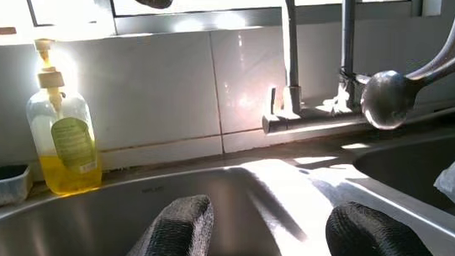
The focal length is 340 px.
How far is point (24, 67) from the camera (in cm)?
43.8
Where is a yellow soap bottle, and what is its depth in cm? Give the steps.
Position in the image: (56, 110)
Edge pixels: (38, 39), (79, 192)
Size in pixels = sqrt((79 - 38)^2 + (192 - 39)^2) = 158 px
Real size: about 18.8 cm
Distance = focal length * real size / size in pixels = 340 * 18.8 / 158 = 40.5 cm
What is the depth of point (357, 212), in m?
0.09
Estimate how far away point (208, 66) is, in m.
0.51
